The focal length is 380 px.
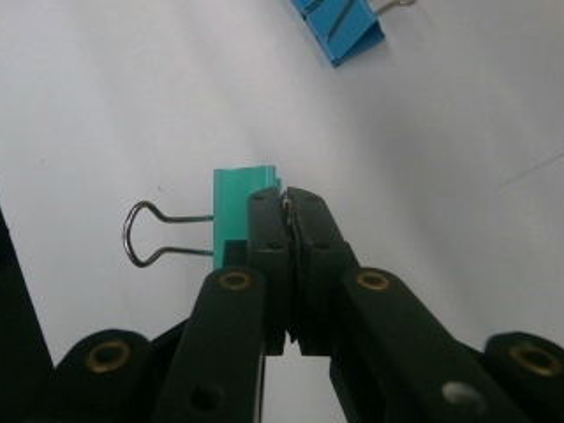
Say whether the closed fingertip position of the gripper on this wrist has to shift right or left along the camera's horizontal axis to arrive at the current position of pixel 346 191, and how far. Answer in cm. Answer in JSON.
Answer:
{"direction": "right", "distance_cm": 2.9}

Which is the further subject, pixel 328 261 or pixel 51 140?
pixel 51 140

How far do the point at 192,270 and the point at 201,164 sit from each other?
0.05 metres

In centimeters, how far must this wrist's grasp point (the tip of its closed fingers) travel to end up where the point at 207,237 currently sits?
6.8

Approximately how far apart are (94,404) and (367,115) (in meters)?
0.16

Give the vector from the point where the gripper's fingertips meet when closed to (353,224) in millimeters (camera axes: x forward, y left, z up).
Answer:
(58, -31, 1)

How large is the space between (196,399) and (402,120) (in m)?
0.16

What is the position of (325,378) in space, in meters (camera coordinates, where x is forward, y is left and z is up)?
(0.160, -0.017, -0.069)

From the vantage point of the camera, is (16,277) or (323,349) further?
(16,277)

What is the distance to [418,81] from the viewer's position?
0.596ft

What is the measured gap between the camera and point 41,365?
0.828 feet

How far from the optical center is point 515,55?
18.2 cm

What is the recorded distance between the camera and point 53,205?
0.18 m

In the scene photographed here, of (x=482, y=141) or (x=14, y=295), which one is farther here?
(x=14, y=295)

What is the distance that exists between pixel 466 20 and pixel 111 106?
0.18m

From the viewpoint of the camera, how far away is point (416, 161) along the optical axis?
17.5 cm

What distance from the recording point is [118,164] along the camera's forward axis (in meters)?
0.18

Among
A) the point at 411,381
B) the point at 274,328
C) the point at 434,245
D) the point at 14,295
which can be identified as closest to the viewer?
the point at 411,381

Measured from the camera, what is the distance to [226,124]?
18.1 cm

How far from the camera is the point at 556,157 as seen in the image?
173 millimetres

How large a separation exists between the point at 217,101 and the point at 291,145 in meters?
0.04

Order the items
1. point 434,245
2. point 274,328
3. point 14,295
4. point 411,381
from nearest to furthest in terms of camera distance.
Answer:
point 411,381, point 274,328, point 434,245, point 14,295

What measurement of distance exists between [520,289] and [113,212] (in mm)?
180

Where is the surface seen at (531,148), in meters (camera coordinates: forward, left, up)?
(0.174, -0.107, 0.027)

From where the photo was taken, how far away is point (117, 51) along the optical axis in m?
0.19

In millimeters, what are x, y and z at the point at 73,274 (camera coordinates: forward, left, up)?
(172, 98, -29)

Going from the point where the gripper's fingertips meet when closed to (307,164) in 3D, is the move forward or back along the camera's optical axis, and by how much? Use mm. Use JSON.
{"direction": "forward", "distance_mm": 64}
